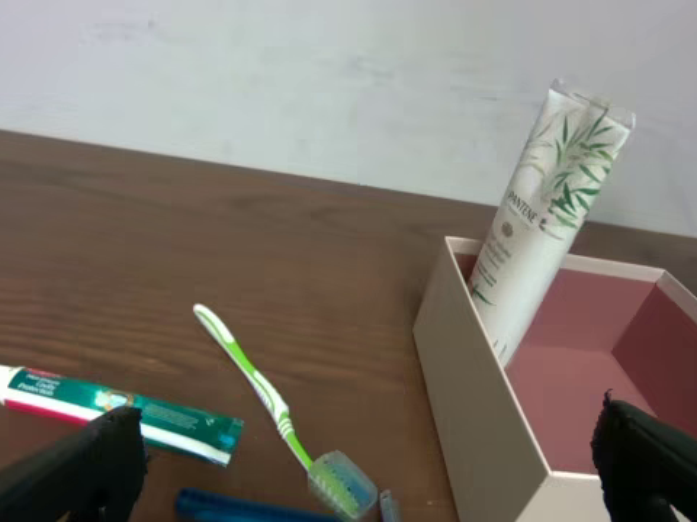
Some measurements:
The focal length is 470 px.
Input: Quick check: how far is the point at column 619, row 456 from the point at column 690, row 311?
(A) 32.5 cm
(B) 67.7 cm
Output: (A)
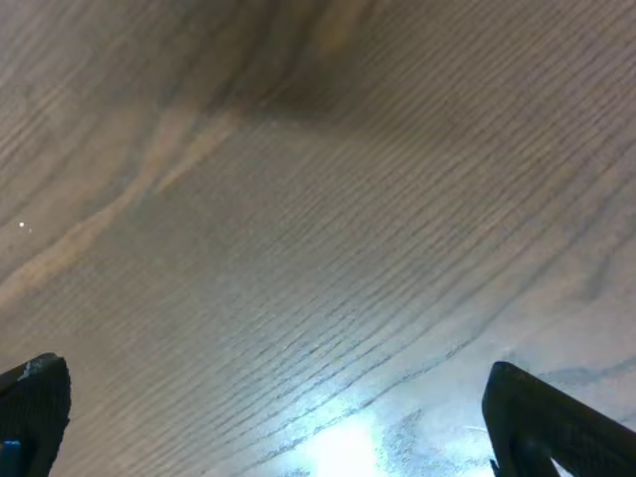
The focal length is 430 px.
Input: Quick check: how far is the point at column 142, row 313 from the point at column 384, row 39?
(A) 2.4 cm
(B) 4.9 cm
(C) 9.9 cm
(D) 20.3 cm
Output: (D)
